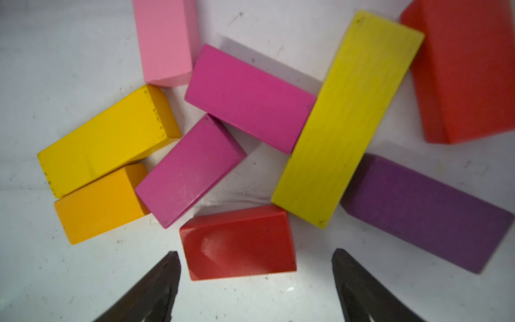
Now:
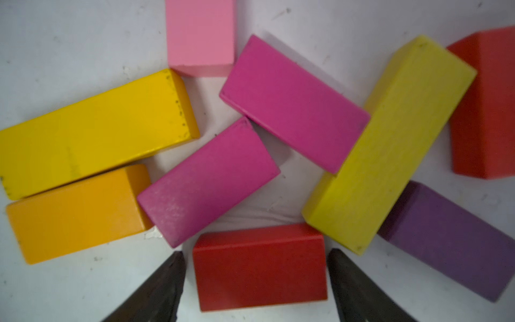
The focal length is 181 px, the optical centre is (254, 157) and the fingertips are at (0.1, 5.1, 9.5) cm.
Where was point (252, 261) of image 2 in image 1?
[228, 237]
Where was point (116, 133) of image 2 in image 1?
[115, 141]
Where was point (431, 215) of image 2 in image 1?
[391, 186]
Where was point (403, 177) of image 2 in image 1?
[357, 151]
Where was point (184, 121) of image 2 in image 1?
[161, 125]
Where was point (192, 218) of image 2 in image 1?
[177, 203]
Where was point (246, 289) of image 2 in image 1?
[226, 261]
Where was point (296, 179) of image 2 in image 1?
[265, 164]
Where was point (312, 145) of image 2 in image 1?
[265, 131]
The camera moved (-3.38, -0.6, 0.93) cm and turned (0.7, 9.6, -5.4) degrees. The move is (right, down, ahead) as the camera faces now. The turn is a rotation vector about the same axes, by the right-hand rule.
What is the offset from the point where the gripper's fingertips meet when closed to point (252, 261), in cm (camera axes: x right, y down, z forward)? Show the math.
In image 1: (228, 237)
Lens distortion: small
With the camera's turn undone = (228, 237) rotated by (-0.7, -9.6, 5.4) degrees = (188, 239)
Disparity in x = 188 − 252 = -64 px
Pixels from centre = 188 − 254 = -66 px
Depth = (focal length × move right − pixels from centre × move ahead) / disparity = (181 × (-3.38) − (-66) × 0.93) / (-64) = (-611.78 − (-61.38)) / (-64) = -550.4 / (-64) = 8.6 cm
Right of the camera ≈ -0.1 cm
Down from the camera ≈ 4.6 cm
Offset = (right, down, depth) − fingertips = (-0.1, 4.6, 8.6) − (0.1, 5.1, 9.5) = (-0.2, -0.5, -0.9) cm
Between the fingers? yes
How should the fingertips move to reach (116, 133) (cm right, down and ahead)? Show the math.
In image 1: (115, 141)
Lens distortion: small
With the camera's turn undone = (115, 141) rotated by (-0.7, -9.6, 5.4) degrees = (62, 124)
Disparity in x = 62 − 116 = -54 px
Pixels from centre = 62 − 254 = -192 px
Depth = (focal length × move right − pixels from centre × move ahead) / disparity = (181 × (-3.38) − (-192) × 0.93) / (-54) = (-611.78 − (-178.56)) / (-54) = -433.22 / (-54) = 8.0 cm
Right of the camera = (x − centre x) × depth / focal length = (116 − 254) × 8.0 / 181 = -6.1 cm
Down from the camera = (y − centre y) × depth / focal length = (133 − 157) × 8.0 / 181 = -1.1 cm
Offset = (right, down, depth) − fingertips = (-6.1, -1.1, 8.0) − (0.1, 5.1, 9.5) = (-6.2, -6.2, -1.5) cm
Between the fingers? no
